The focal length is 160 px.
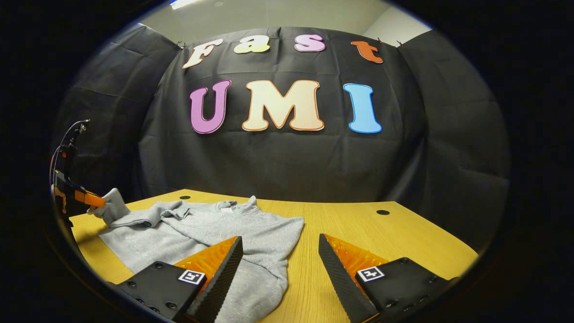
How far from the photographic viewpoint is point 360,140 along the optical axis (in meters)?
0.636

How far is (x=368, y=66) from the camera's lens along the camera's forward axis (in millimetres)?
632

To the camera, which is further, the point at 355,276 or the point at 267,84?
the point at 267,84

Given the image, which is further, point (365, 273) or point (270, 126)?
point (270, 126)

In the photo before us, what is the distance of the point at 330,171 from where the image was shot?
25.64 inches

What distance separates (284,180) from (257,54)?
0.789m

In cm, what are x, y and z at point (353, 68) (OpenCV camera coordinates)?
(36.2, -56.6, 63.5)

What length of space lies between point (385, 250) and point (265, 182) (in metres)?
0.564

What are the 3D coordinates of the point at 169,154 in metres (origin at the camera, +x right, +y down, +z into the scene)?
(-0.703, -0.058, 0.741)

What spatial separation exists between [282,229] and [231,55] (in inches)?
40.07

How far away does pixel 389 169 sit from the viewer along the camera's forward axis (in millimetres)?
635

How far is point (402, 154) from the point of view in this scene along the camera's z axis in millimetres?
637

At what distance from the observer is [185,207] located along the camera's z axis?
47.4 centimetres

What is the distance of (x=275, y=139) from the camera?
664 mm

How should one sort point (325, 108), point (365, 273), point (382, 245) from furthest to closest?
point (325, 108) → point (382, 245) → point (365, 273)

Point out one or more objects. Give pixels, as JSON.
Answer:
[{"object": "table", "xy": [406, 242]}]

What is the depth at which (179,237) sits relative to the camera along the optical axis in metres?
0.255

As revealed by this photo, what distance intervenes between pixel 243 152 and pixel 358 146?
0.522 meters
